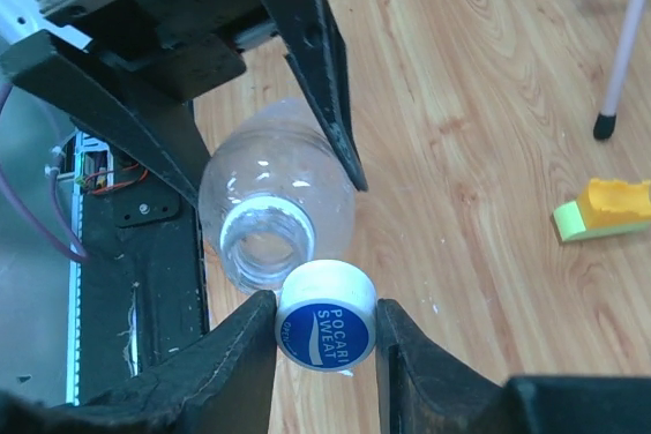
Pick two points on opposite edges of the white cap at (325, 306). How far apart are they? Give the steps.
True size ~ 3.1 cm
Opposite edges: (323, 371), (328, 260)
Apparent size = sqrt((328 - 323)**2 + (371 - 260)**2) = 111 px
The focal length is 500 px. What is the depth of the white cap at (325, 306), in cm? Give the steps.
Depth = focal length * true size / apparent size = 500 * 3.1 / 111 = 14.0 cm
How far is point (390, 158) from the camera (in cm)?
53.2
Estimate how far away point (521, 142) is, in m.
0.529
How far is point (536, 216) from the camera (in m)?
0.492
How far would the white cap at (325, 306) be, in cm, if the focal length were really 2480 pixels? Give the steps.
Depth = focal length * true size / apparent size = 2480 * 3.1 / 111 = 69.3 cm
